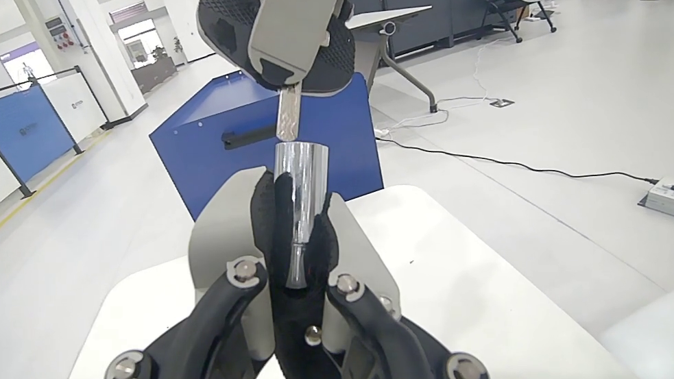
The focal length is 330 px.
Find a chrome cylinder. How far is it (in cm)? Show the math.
Position in the image: (299, 160)
Edge pixels: (301, 142), (301, 287)
Span in the image = 287 - 142 = 145 px
True span ~ 5.0 cm
Depth = focal length * true span / span in the image = 330 * 5.0 / 145 = 11.4 cm
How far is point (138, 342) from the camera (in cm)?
46.0
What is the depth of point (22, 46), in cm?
477.0
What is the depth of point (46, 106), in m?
4.416
